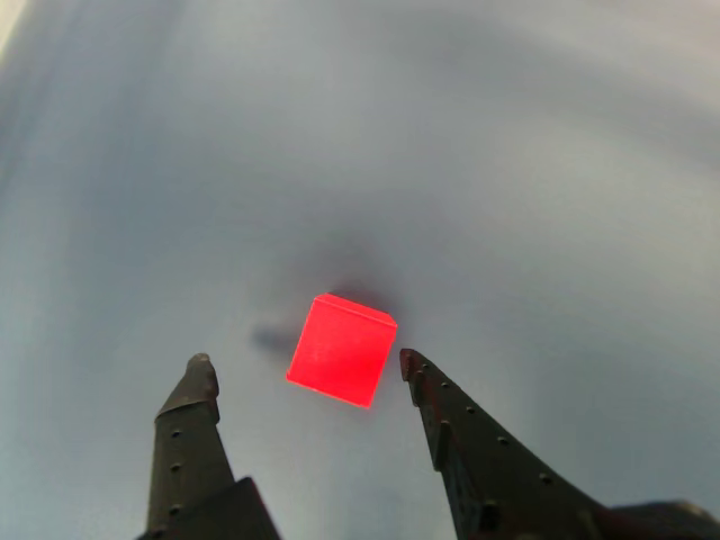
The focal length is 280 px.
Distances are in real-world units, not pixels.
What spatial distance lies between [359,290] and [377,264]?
1.7cm

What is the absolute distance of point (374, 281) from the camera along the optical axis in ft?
0.498

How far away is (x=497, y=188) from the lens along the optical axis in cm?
16.0

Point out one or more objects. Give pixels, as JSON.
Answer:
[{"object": "red cube", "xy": [341, 349]}]

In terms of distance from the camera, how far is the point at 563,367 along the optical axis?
6.32 inches

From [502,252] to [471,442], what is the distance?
11.6 centimetres

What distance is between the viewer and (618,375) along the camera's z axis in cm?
16.3

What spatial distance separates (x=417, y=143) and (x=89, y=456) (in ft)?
0.766

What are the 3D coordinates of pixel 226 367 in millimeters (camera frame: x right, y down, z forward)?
(-64, 50, 142)

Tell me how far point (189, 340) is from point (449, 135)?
0.179m

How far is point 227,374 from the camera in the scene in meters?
0.142

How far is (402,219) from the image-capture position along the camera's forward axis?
0.507 ft

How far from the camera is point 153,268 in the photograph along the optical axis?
140 millimetres

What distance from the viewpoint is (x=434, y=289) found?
0.155 meters

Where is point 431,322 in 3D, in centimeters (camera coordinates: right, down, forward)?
(4.4, 2.9, 15.4)
